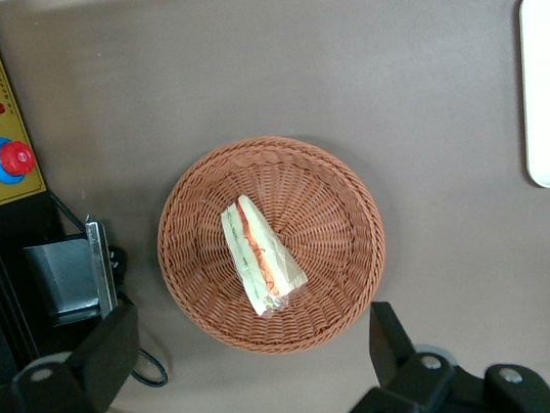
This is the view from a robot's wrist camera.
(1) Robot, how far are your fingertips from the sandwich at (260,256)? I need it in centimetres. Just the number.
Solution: 31.1
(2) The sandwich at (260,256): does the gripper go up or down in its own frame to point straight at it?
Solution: down
